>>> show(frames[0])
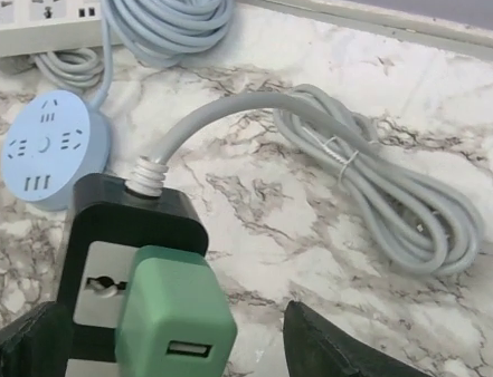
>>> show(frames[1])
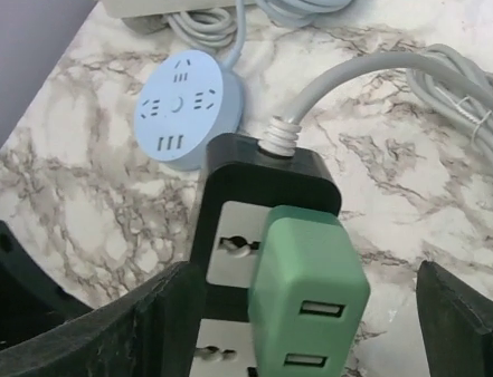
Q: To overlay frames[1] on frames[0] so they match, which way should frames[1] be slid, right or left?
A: Left.
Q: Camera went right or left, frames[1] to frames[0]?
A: Right.
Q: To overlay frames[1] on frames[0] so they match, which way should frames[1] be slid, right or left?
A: Left.
